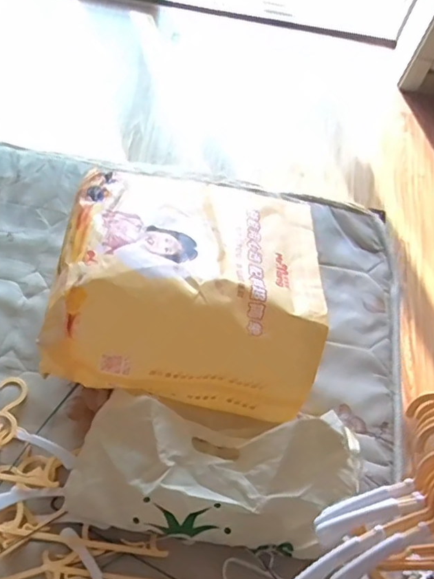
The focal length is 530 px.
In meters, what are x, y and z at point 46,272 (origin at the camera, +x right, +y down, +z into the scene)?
(-0.297, -0.029, 0.919)

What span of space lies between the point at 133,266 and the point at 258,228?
0.744 feet

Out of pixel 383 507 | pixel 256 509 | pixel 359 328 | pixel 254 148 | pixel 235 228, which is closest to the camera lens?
pixel 383 507

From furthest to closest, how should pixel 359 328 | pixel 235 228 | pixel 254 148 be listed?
pixel 254 148, pixel 359 328, pixel 235 228

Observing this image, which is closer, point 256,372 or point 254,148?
point 256,372

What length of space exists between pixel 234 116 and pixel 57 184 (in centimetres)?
94.4

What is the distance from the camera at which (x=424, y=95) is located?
1874 mm

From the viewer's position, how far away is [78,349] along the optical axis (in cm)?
70.1

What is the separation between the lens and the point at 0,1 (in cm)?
195.6

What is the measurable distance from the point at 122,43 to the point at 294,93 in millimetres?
657

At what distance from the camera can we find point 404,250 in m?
1.610

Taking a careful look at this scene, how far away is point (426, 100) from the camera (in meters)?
1.855

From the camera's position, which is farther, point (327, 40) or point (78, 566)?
point (327, 40)

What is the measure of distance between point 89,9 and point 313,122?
0.891m

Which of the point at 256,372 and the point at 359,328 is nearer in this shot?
the point at 256,372

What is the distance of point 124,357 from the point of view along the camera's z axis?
2.309ft

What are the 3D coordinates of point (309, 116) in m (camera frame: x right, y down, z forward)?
(0.288, -0.537, 1.766)

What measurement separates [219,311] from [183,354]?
0.246 feet

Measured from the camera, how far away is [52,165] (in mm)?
1022

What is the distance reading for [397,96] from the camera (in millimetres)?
1860

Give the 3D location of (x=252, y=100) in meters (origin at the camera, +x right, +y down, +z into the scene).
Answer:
(0.108, -0.598, 1.786)

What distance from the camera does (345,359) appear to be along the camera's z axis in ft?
2.969

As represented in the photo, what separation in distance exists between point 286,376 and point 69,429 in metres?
0.344
